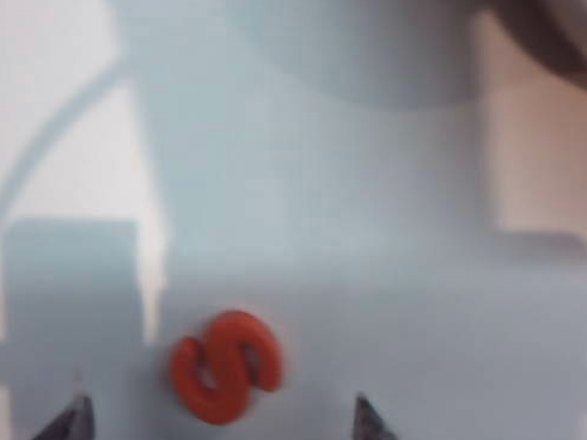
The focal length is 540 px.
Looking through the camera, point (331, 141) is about 4.5 in away.
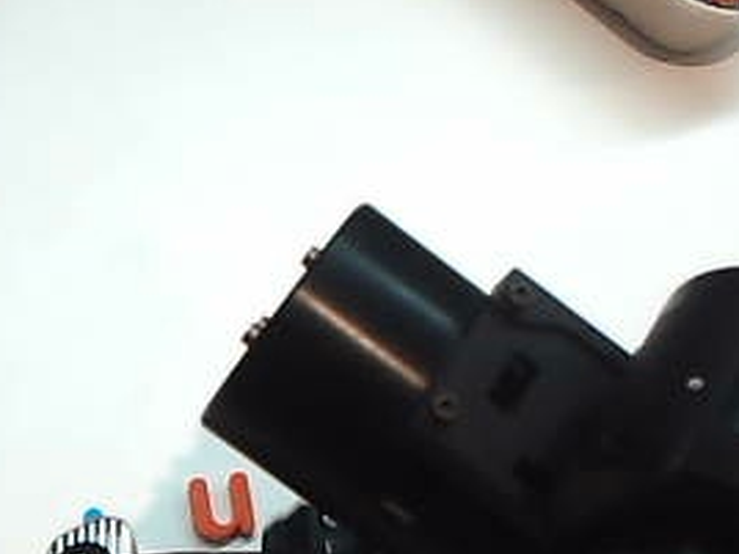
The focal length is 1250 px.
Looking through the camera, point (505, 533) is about 9.4 in away.
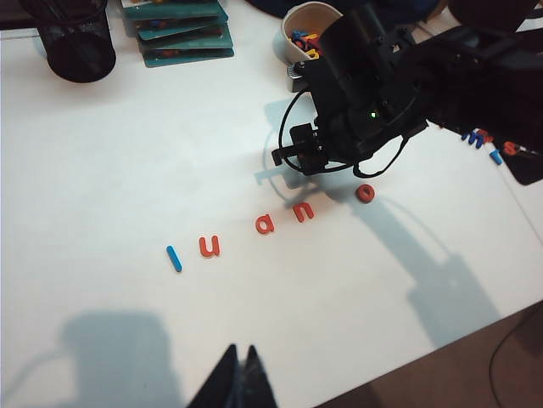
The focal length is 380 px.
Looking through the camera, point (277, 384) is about 16.3 in away.
